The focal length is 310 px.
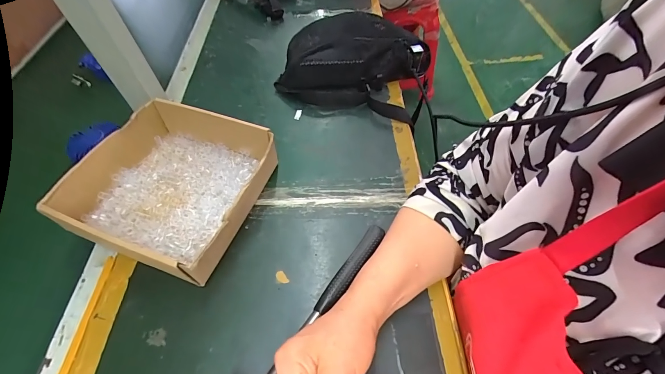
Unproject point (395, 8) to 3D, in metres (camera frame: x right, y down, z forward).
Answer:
(0.216, -0.608, 1.053)

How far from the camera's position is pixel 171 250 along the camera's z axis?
14.29 inches

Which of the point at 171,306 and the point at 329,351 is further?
the point at 171,306

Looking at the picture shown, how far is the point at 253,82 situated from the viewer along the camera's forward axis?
1.824ft

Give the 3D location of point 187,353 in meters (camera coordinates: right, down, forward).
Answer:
(-0.151, 0.173, 0.321)

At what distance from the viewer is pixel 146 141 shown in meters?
0.457

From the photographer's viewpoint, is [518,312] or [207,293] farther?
[207,293]

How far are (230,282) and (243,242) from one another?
2.01 inches

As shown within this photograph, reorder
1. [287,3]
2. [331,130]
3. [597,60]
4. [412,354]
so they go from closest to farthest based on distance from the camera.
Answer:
[597,60] < [412,354] < [331,130] < [287,3]

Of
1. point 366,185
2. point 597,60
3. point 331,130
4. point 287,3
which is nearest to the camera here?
point 597,60

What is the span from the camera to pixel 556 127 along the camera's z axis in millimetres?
239

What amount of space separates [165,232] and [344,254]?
22.0 cm

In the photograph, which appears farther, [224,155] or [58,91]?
[58,91]

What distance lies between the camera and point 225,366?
1.036 ft

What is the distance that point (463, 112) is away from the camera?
67.06 inches

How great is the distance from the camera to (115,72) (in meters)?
0.411

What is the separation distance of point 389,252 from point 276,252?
0.468ft

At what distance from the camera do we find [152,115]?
1.465 ft

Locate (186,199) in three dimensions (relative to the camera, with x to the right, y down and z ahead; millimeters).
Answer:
(-194, 16, 410)

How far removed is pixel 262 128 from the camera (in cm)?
41.0

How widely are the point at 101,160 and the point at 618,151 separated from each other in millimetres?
525

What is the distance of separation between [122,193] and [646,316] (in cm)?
52.3

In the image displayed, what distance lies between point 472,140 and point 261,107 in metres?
0.348
